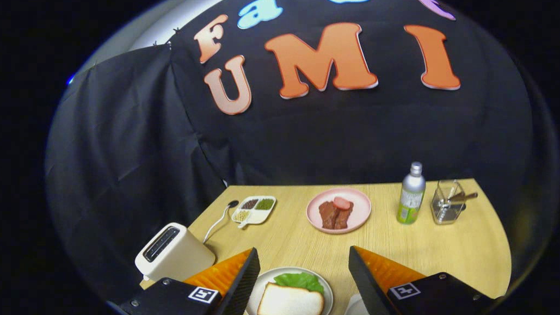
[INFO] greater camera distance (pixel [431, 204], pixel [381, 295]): pixel [431, 204]
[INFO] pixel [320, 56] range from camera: 20.7 inches
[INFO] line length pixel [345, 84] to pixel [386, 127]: 8.9 inches
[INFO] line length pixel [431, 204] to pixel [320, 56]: 26.1 inches
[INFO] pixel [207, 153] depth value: 43.9 inches
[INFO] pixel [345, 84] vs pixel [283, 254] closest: pixel [283, 254]
